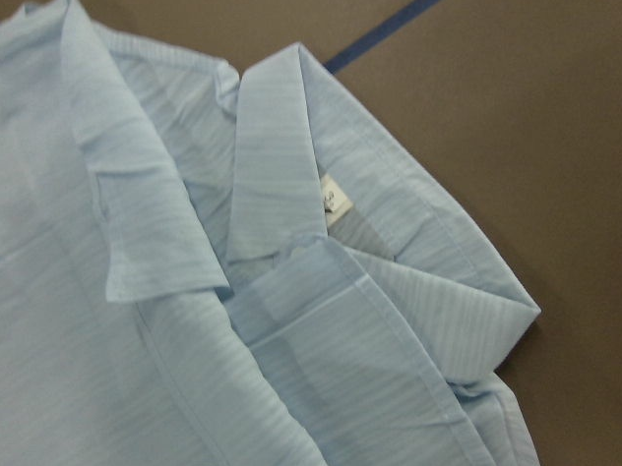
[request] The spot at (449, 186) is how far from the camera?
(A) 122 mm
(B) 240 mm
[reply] (B)
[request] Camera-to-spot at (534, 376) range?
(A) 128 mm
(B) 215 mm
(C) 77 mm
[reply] (B)
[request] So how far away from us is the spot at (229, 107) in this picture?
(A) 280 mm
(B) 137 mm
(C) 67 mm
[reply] (A)
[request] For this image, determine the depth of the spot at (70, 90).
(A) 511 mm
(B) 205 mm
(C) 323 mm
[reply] (C)
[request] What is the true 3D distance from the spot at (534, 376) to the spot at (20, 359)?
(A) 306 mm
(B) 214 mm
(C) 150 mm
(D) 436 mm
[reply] (A)
